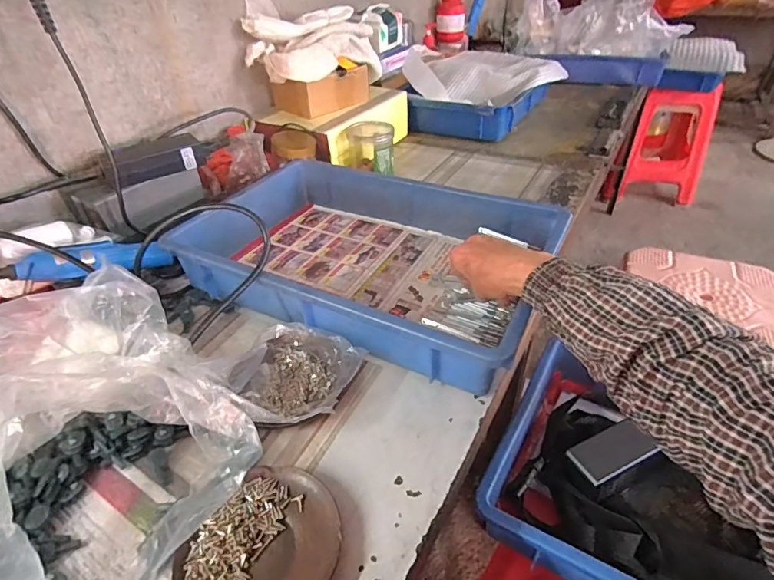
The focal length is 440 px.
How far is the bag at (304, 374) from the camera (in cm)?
44.3
